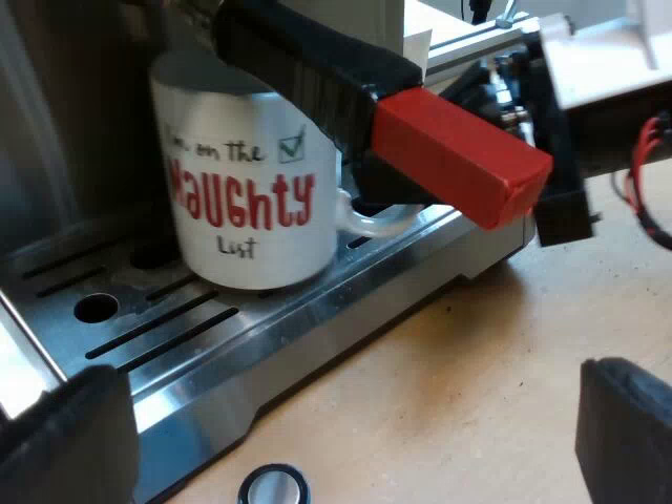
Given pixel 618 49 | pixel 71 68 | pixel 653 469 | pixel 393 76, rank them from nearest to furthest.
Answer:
1. pixel 653 469
2. pixel 393 76
3. pixel 618 49
4. pixel 71 68

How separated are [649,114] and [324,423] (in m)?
0.203

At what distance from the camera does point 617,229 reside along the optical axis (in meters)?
0.472

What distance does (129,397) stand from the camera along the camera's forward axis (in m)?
0.120

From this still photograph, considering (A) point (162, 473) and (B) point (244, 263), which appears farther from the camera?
(B) point (244, 263)

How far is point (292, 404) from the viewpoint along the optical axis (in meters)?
0.331

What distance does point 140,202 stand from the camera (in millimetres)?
350

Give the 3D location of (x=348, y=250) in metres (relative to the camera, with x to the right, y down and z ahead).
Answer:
(0.002, -0.009, 0.340)

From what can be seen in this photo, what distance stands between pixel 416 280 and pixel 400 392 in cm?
6.1

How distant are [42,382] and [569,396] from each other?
263mm

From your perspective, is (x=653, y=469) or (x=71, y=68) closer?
(x=653, y=469)

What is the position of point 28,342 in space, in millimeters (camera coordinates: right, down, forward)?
(-136, 32, 278)

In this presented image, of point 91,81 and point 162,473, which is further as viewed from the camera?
point 91,81

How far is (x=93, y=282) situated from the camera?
305 millimetres

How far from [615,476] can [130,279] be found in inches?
10.01

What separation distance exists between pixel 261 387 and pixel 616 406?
0.696ft

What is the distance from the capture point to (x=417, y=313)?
0.389 meters

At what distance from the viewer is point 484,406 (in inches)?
13.41

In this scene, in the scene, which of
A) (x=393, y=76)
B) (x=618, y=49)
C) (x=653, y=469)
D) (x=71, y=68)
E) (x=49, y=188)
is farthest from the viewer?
(x=49, y=188)

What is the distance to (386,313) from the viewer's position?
34.6cm

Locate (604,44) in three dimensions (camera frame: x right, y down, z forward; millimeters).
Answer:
(104, -90, 258)

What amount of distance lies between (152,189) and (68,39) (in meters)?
0.095

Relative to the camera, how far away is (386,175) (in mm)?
277
